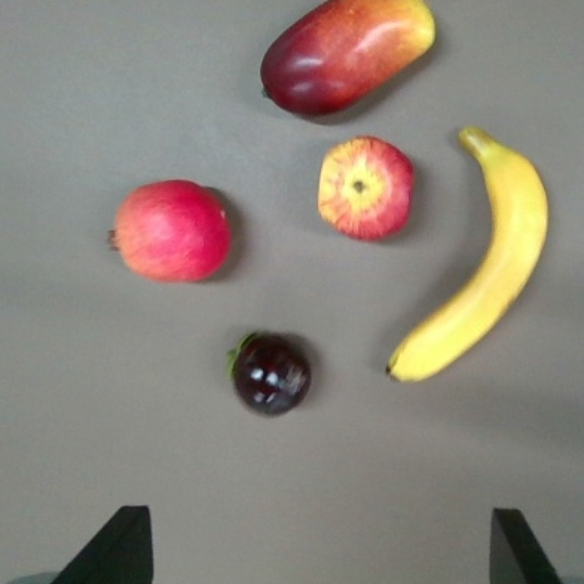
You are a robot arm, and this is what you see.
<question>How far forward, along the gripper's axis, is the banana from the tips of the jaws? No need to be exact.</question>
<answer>About 10 inches, forward only.</answer>
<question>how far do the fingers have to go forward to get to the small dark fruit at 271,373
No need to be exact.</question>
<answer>Still 10 inches.</answer>
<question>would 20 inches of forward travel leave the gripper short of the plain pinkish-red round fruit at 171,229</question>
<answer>no</answer>
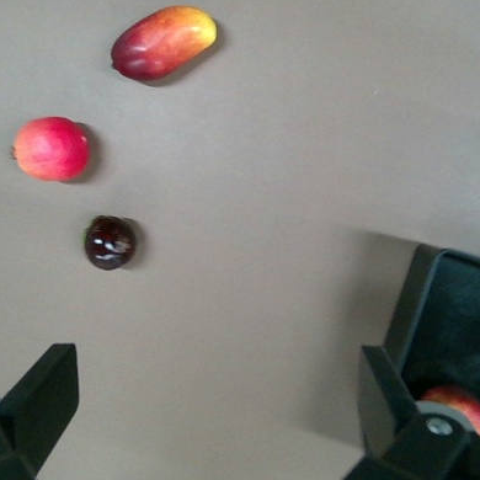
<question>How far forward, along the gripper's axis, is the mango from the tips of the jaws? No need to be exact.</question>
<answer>About 14 inches, forward only.</answer>
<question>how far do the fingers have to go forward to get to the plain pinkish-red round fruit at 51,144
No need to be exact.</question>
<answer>Still 14 inches.</answer>
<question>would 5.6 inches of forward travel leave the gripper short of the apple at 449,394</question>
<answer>yes</answer>
